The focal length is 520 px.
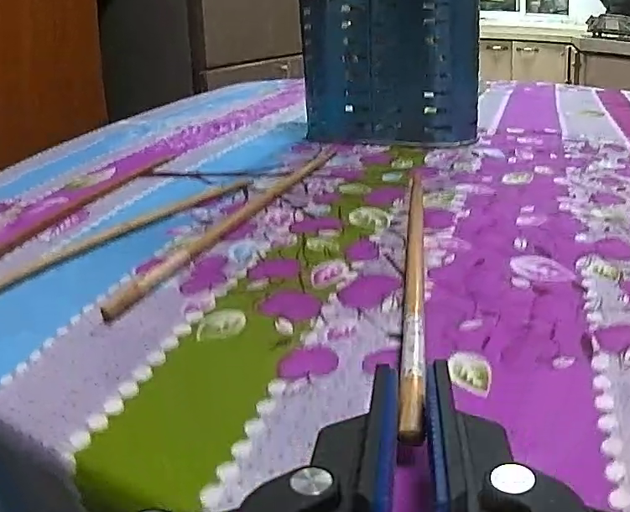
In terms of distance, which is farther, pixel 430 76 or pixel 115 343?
pixel 430 76

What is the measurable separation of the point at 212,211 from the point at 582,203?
21.3 centimetres

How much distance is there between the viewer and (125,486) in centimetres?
12.1

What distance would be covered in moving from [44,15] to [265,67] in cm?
55.5

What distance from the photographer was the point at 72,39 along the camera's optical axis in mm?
983

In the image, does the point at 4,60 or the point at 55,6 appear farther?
the point at 55,6

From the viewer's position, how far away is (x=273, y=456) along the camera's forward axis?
0.13 m

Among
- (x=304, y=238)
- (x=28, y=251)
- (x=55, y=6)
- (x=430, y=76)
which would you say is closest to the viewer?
(x=304, y=238)

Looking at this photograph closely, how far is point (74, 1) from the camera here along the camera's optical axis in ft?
3.14

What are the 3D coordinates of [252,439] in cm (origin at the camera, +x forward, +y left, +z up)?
(13.4, 1.8, -4.9)

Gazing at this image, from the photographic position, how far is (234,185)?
337mm

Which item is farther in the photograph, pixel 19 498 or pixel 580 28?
pixel 580 28

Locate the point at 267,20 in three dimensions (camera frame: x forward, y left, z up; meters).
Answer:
(1.165, 0.135, 0.569)

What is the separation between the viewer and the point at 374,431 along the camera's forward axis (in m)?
0.10

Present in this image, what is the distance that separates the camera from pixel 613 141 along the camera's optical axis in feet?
1.25

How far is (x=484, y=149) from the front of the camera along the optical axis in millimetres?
367

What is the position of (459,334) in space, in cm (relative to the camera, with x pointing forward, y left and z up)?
(16.6, -4.8, -2.6)

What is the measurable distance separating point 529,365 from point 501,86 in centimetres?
63.8

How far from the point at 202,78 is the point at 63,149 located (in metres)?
0.56

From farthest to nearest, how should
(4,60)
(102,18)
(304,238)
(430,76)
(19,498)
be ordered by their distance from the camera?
(102,18)
(4,60)
(430,76)
(304,238)
(19,498)

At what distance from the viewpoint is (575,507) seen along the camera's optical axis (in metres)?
0.06

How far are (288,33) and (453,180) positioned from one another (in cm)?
108.2

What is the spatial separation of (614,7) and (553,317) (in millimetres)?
2396
